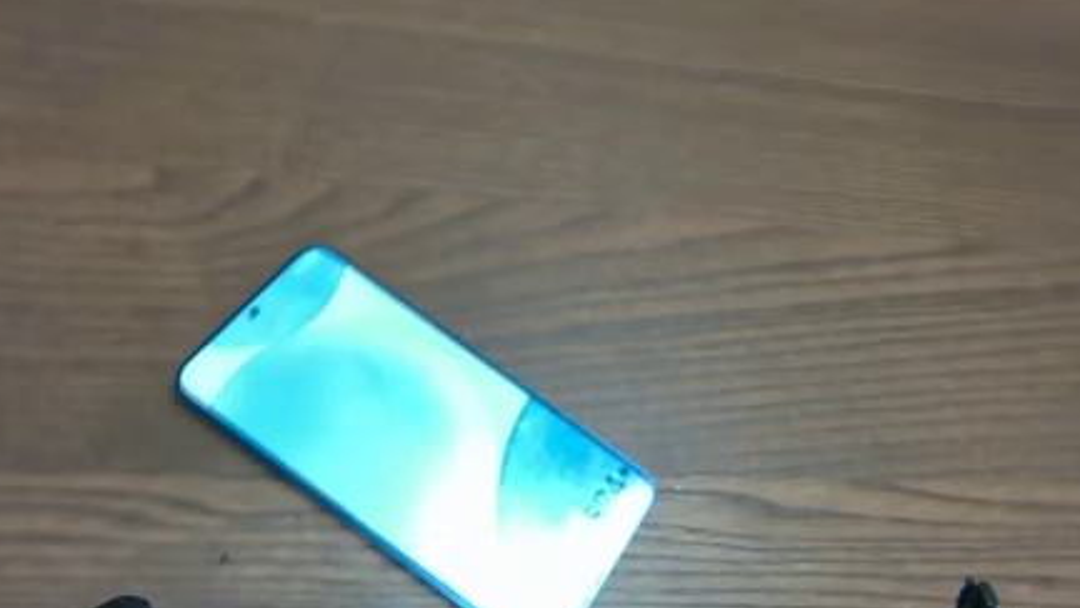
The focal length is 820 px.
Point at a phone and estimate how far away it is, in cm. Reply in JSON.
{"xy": [491, 494], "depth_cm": 27.5}
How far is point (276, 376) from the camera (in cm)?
27.7
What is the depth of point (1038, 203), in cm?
41.7
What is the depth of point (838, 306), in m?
0.356
